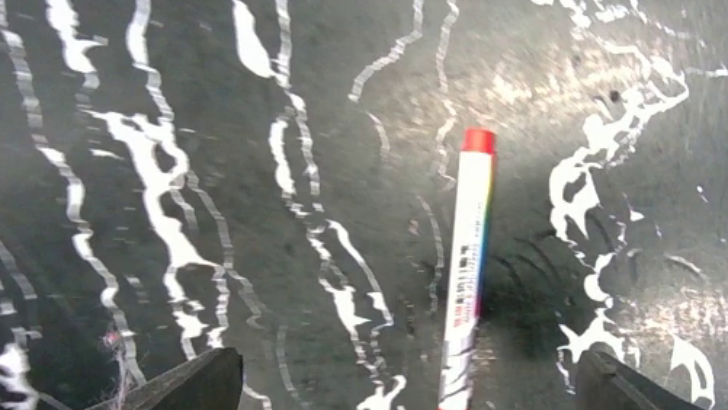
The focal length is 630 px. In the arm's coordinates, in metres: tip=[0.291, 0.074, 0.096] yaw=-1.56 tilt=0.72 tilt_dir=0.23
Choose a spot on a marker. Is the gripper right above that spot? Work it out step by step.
Marker: pixel (459, 313)
Where the gripper would land: (452, 302)
Error right in the image ≈ 0.002 m
Error up in the image ≈ -0.004 m
Image right, in the arm's axes = (cos(yaw), sin(yaw)) = (cos(-1.56), sin(-1.56)) = (0.011, -1.000)
Image up, in the arm's axes = (-sin(yaw), cos(yaw)) = (1.000, 0.011)
Move = error right × image right + error up × image up = 0.002 × (0.011, -1.000) + (-0.004) × (1.000, 0.011) = (-0.004, -0.002) m
New position = tip + move = (0.291, 0.074) + (-0.004, -0.002) = (0.287, 0.072) m
Distance to move = √((-0.004)² + (-0.002)²) = 0.004 m
Lined up (within 0.02 m)? 0.004 < 0.02, so yes
